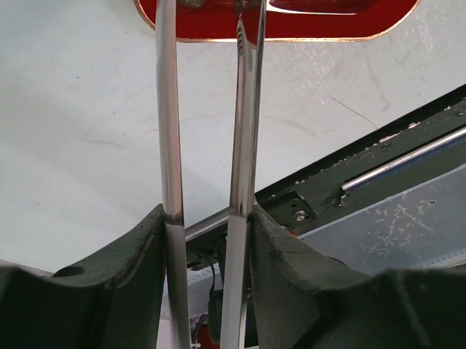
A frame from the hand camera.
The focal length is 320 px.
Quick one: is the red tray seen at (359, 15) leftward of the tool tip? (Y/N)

N

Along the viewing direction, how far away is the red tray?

I'd say 20.7cm.

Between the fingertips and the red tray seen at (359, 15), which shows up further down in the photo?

The fingertips are further down in the photo.

